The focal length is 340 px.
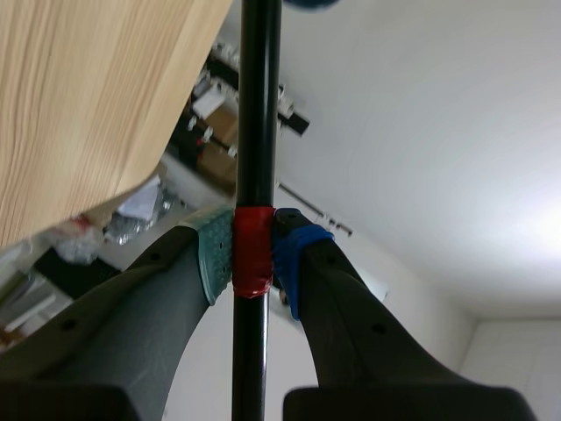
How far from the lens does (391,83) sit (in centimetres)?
141.5

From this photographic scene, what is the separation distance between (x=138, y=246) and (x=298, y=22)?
1683 mm

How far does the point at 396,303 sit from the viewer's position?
8.048 feet

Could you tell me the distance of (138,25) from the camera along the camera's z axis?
27.2 centimetres

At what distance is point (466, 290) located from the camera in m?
2.318

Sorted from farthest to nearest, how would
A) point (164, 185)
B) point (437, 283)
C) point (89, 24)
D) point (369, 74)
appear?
point (437, 283)
point (164, 185)
point (369, 74)
point (89, 24)

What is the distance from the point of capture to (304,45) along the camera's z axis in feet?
4.944

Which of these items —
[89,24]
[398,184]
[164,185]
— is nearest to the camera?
[89,24]

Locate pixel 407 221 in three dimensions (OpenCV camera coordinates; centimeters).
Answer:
(73.9, 7.9, 209.1)

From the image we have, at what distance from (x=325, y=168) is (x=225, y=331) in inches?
49.39

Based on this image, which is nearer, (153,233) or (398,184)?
(398,184)

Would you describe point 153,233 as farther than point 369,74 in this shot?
Yes

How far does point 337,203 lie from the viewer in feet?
7.834

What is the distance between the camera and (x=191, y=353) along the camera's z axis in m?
2.230

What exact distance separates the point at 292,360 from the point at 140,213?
4.623 feet

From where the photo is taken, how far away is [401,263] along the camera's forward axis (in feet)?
8.303

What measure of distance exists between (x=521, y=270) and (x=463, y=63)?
49.74 inches

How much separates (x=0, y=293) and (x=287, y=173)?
1898mm

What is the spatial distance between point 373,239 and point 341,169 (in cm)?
69.9

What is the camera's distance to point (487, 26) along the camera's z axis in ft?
3.504

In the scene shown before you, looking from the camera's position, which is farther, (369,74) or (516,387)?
(516,387)

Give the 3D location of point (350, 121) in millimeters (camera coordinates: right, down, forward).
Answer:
(321, -435, 1716)

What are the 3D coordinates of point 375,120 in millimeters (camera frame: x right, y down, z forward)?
(423, -415, 1618)
